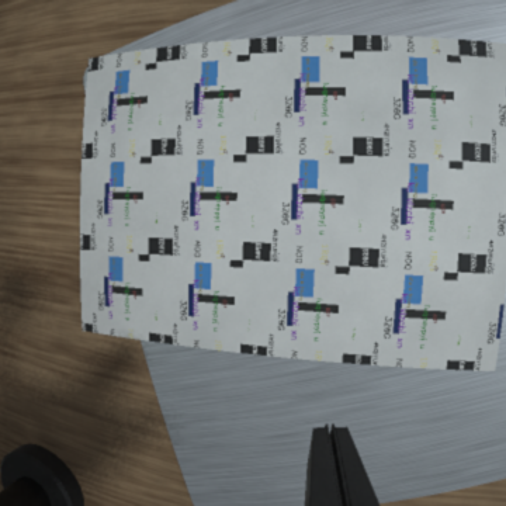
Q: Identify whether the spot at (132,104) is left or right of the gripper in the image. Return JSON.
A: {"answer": "left"}
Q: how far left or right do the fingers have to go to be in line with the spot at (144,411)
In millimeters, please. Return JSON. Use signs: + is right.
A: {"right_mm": -102}
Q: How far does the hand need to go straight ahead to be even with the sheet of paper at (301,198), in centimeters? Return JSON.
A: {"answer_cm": 19.2}
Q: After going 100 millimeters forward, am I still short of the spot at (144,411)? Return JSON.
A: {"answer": true}
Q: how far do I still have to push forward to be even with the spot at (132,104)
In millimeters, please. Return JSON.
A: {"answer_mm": 243}
